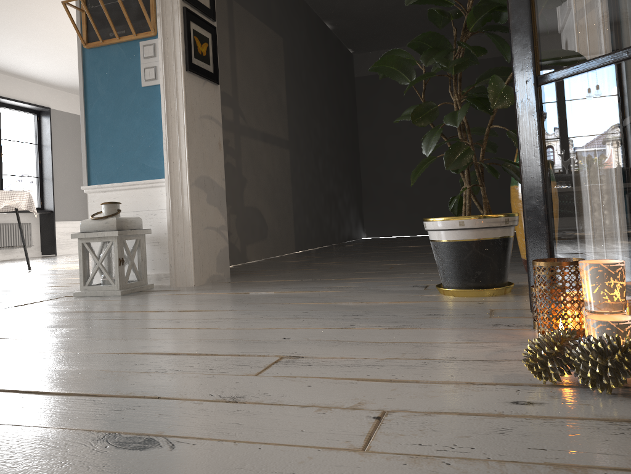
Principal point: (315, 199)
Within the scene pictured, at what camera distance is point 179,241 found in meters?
2.96

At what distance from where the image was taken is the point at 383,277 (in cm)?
281

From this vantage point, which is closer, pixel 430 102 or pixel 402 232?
pixel 430 102

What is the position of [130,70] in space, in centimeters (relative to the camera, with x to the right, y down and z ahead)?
(-105, -74, 312)

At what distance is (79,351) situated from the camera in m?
1.46

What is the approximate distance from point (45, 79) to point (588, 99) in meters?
9.64

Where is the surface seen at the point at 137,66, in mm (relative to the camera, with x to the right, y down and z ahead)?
(-1012, -758, 3102)

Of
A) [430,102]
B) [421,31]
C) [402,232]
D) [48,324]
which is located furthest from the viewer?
[402,232]

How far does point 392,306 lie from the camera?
1.90 meters

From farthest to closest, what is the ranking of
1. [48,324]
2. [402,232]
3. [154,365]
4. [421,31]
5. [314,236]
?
[402,232]
[421,31]
[314,236]
[48,324]
[154,365]

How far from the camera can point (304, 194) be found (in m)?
6.09

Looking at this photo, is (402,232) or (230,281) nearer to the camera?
(230,281)

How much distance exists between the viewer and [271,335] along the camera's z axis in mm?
1514

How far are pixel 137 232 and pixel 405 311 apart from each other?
1654 mm

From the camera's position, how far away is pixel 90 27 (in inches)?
126

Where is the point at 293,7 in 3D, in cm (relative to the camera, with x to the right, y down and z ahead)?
(-25, -218, 620)

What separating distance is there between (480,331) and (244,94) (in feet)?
12.3

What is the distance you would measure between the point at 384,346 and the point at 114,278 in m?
1.88

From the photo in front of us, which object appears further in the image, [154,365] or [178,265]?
[178,265]

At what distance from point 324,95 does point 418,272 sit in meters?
4.56

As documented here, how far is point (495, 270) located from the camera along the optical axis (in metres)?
1.99

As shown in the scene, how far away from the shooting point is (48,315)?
7.12 feet

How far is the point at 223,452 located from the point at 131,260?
225 cm
